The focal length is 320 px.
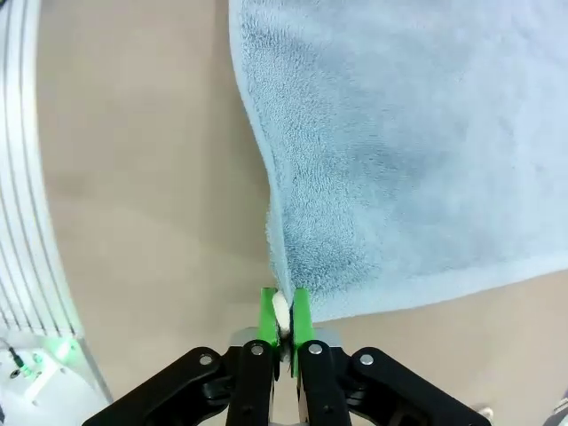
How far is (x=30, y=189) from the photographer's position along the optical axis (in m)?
0.29

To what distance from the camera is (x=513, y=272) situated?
19.5cm

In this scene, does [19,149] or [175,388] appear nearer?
[175,388]

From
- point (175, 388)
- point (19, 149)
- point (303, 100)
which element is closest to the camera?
point (175, 388)

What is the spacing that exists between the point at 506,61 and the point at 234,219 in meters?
0.20

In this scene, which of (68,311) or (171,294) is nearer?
(171,294)

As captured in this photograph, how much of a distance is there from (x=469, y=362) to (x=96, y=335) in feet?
1.01

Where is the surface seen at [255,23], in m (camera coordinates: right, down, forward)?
(-0.014, -0.095, 0.135)

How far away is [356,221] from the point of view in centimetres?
16.0

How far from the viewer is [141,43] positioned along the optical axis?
142mm

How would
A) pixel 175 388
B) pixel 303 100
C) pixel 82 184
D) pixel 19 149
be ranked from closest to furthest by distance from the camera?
1. pixel 175 388
2. pixel 303 100
3. pixel 82 184
4. pixel 19 149

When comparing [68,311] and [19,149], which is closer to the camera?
[19,149]

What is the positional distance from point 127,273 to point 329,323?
13.1 centimetres

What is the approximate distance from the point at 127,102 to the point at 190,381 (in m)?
0.14

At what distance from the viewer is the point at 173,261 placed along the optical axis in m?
0.18

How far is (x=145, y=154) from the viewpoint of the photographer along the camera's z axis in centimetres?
16.2

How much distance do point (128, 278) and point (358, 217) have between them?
0.14 metres

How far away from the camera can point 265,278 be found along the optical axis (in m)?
0.19

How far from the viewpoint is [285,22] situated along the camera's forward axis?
0.13 metres

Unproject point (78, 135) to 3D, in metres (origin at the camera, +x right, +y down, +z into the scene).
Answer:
(-0.120, -0.049, 0.155)

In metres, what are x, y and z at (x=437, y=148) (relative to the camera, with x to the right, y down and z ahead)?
(0.081, -0.037, 0.154)

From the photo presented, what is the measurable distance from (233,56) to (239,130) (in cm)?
3.9

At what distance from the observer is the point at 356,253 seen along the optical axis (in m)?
0.17
